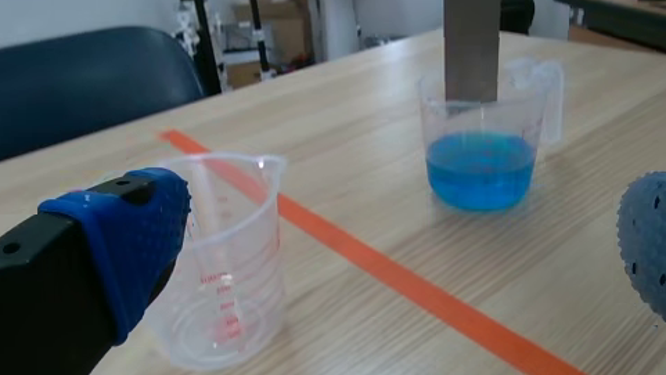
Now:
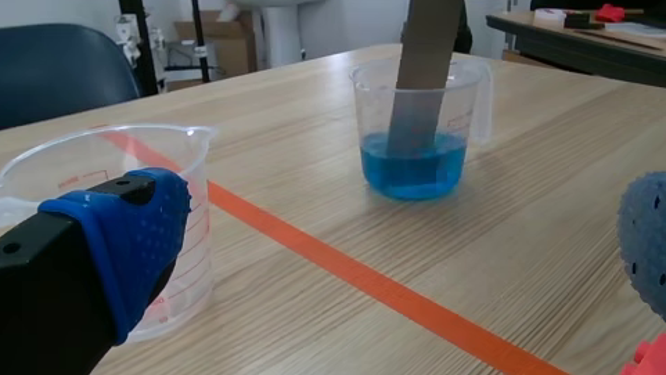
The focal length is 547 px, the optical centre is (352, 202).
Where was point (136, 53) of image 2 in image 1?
[196, 39]
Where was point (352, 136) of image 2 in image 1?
[416, 136]
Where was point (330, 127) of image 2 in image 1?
[393, 128]
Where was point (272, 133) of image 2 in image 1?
[335, 135]
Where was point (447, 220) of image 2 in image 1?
[517, 233]
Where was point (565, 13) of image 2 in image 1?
out of view
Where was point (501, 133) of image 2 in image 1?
[572, 130]
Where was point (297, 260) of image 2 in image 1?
[366, 279]
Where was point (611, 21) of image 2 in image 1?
out of view
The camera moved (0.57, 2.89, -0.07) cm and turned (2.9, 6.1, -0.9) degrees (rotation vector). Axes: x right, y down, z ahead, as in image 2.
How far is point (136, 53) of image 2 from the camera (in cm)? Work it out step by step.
Same point in image 1: (196, 39)
Lens distortion: small
Without the rotation = (196, 39) rotated by (-2.9, -6.1, 0.9) degrees = (136, 60)
Parallax in y = 60 - 53 = 7 px, too small to triangulate
Estimated depth ≈ 175.8 cm
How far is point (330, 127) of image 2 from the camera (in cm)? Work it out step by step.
Same point in image 1: (393, 128)
Lens distortion: small
Without the rotation = (393, 128) rotated by (-2.9, -6.1, 0.9) degrees = (336, 156)
Parallax in y = 156 - 127 = 29 px
Pixels from centre = 156 - 202 = -46 px
Depth = (focal length · move down - pixels from centre · move ahead) / parallax = (547 · 2.89 - (-46) · (-0.07)) / 29 = (1580.83 - 3.22) / 29 = 1577.61 / 29 = 54.4 cm
